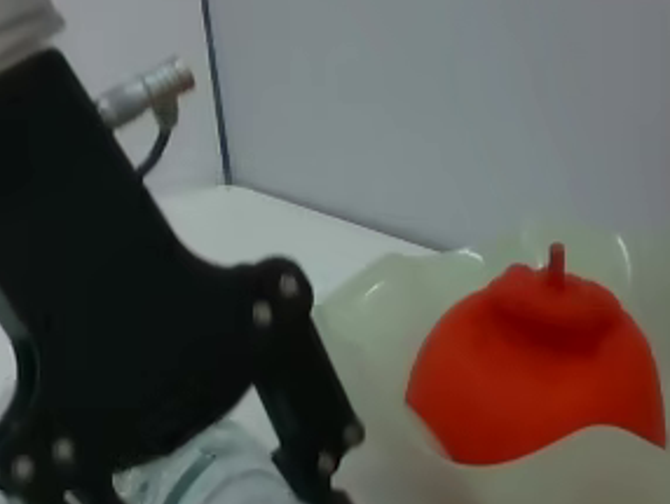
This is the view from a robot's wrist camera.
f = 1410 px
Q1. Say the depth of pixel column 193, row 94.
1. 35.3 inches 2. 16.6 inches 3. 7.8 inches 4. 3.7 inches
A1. 1. 35.3 inches

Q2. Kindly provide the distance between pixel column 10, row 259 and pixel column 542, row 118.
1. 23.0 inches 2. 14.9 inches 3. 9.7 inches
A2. 2. 14.9 inches

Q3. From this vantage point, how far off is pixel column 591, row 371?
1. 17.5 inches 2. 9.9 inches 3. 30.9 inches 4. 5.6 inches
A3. 1. 17.5 inches

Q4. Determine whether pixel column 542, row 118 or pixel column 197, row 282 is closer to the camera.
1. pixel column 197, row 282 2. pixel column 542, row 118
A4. 1. pixel column 197, row 282

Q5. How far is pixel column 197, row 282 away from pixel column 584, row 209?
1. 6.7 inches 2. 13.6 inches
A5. 2. 13.6 inches

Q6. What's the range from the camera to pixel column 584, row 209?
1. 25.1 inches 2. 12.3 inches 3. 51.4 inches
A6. 1. 25.1 inches

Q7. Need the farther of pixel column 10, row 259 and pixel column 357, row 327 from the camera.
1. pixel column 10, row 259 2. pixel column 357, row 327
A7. 2. pixel column 357, row 327

